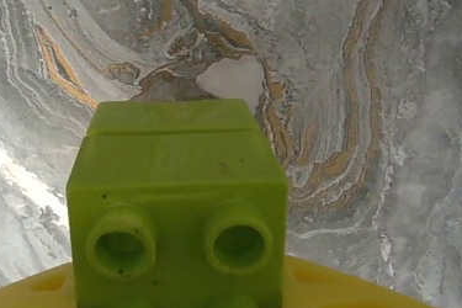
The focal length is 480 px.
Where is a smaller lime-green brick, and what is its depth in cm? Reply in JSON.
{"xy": [176, 191], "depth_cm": 6.6}
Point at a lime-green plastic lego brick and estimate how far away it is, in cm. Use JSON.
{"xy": [196, 116], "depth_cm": 8.9}
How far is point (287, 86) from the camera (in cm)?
14.5
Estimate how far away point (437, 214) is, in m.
0.157
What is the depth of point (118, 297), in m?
0.070
